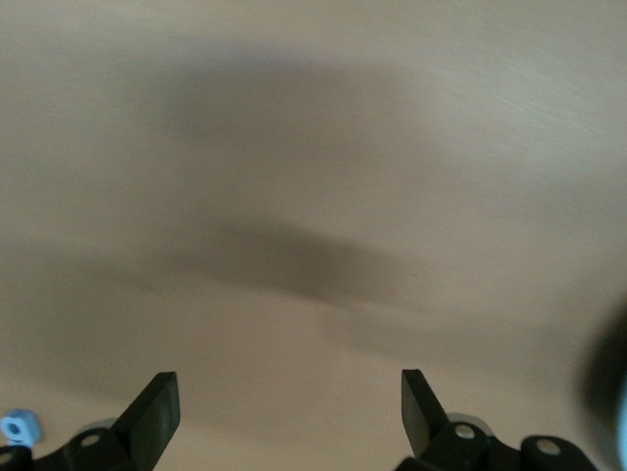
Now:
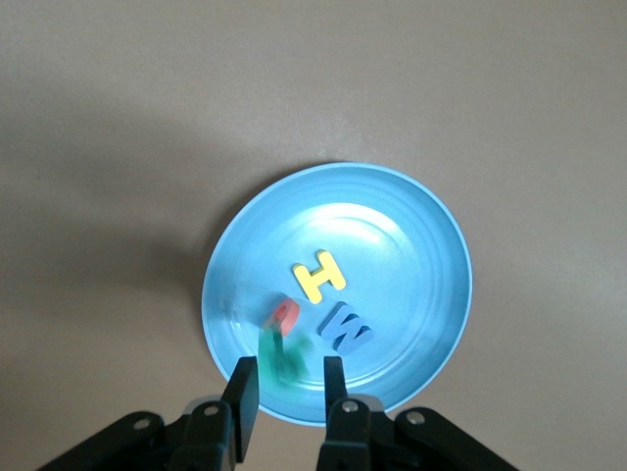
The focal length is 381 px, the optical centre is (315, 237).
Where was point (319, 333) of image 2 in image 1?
out of view
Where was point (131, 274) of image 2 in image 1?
[510, 367]
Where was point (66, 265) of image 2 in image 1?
[439, 360]
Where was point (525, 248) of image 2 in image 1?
out of view
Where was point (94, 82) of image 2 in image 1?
[485, 163]
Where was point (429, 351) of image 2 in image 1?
out of view
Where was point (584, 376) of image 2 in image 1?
out of view
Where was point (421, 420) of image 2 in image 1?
on the gripper
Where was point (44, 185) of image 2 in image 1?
[422, 283]
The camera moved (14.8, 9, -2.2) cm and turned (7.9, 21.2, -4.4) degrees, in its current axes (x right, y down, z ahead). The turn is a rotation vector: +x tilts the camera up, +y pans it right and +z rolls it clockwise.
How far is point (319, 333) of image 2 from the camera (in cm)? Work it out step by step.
Match in image 1: out of view, so can't triangulate
Depth by eye ~ 28.8 cm
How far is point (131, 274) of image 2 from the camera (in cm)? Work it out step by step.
Match in image 1: (510, 367)
Lens distortion: small
Without the rotation = (510, 367) rotated by (-7.9, -21.2, 4.4) degrees = (349, 421)
Parallax in x = 349 - 131 = 218 px
Pixels from centre = 349 - 315 = 34 px
Depth = (focal length * move right - pixels from centre * move ahead) / parallax = (381 * 14.8 - 34 * (-2.2)) / 218 = (5638.8 - (-74.8)) / 218 = 5713.6 / 218 = 26.2 cm
